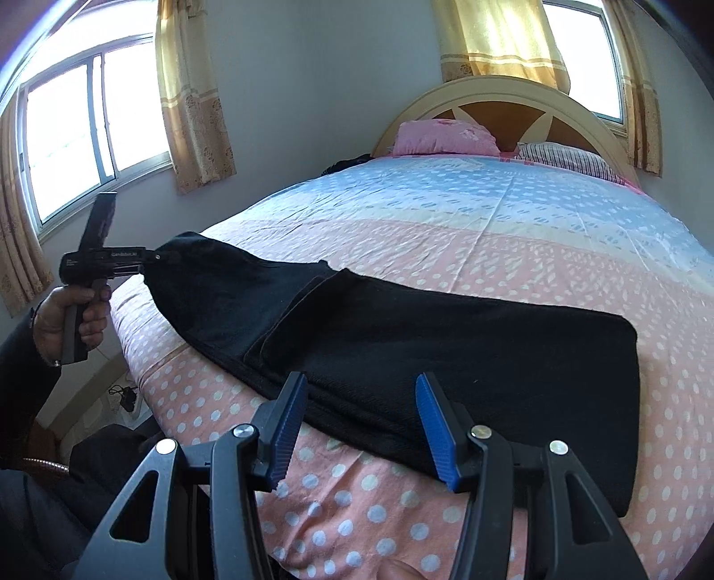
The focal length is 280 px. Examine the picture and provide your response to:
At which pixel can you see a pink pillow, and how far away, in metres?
[446,135], 1.184 metres

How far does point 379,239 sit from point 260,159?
5.392 ft

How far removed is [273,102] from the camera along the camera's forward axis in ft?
4.94

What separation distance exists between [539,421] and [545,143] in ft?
5.54

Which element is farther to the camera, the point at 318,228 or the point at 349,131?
the point at 349,131

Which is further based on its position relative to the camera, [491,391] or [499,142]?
[499,142]

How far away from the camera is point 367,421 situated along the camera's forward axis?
15.3 cm

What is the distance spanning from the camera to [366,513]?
0.377ft

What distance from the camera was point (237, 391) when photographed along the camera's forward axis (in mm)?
202

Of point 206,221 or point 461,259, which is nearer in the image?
point 461,259

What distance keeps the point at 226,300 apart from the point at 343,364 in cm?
18.4

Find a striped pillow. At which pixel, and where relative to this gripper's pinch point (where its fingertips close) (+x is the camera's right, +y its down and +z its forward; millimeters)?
(567, 158), offset (1076, -809, 821)

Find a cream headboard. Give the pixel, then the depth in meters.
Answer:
[504, 93], 1.124 meters

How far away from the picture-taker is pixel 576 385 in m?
0.13

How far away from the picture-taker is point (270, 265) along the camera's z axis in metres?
0.34

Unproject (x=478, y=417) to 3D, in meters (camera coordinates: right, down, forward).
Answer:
(0.067, 0.063, 0.136)

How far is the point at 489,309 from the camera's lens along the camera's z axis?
197mm

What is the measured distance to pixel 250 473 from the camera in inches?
2.42

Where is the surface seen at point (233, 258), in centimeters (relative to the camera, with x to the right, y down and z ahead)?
(-17.0, -6.5, 33.6)

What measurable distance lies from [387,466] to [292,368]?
102 mm
